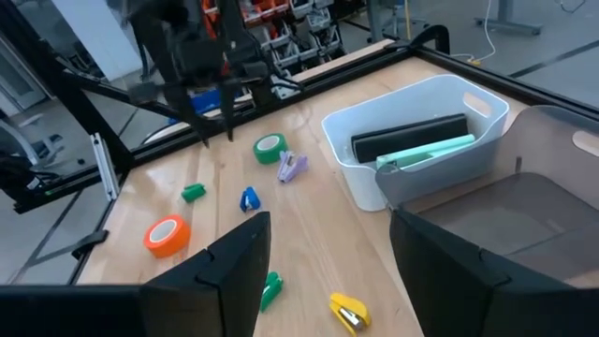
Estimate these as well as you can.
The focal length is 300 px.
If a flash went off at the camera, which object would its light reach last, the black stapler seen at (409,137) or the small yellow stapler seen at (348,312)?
the black stapler
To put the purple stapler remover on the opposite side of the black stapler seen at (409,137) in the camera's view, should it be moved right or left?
right
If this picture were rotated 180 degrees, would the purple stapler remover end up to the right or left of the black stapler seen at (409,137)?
right
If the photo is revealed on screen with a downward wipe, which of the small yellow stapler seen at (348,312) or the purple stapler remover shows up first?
the purple stapler remover
